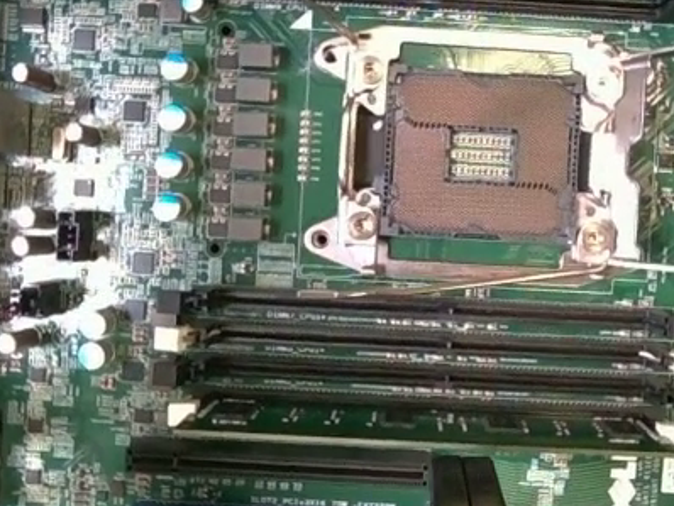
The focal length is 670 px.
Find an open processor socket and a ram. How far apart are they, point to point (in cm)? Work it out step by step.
Open processor socket: at (478, 153), depth ~ 20.5 cm
Ram: at (430, 423), depth ~ 19.1 cm
Difference across the image ~ 8.0 cm
Depth difference = 20.5 - 19.1 = 1.4 cm
Straight-line distance = sqrt(difference across the image**2 + depth difference**2) = sqrt(8.0**2 + 1.4**2) = 8.1 cm
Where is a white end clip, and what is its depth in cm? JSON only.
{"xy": [673, 434], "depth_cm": 18.7}
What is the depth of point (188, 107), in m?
0.20
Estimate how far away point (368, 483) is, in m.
0.20
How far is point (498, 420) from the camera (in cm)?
19.3
